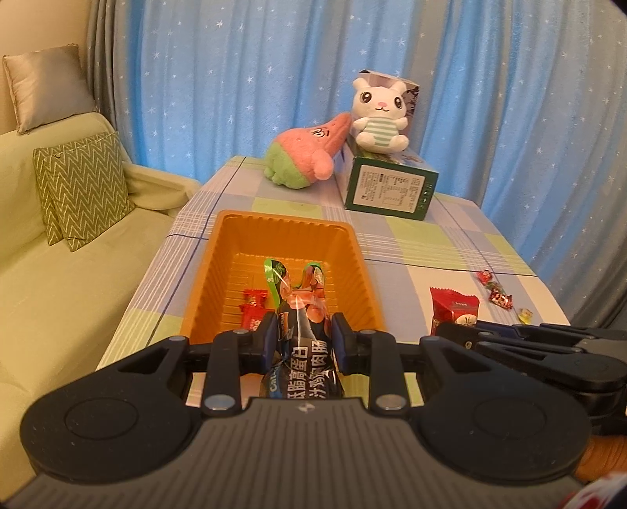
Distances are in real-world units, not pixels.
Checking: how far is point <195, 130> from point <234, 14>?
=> around 52.0 centimeters
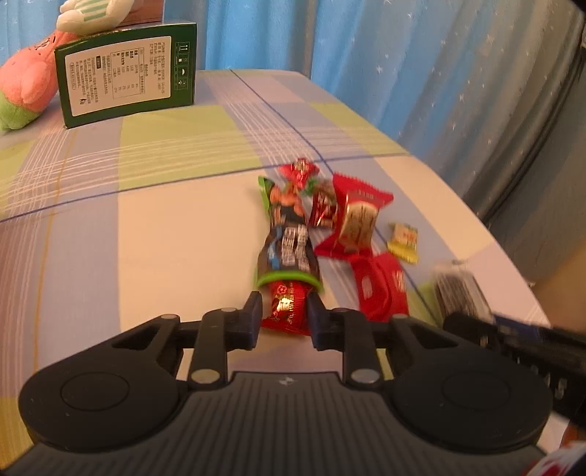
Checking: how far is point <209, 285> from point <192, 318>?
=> around 2.8 centimeters
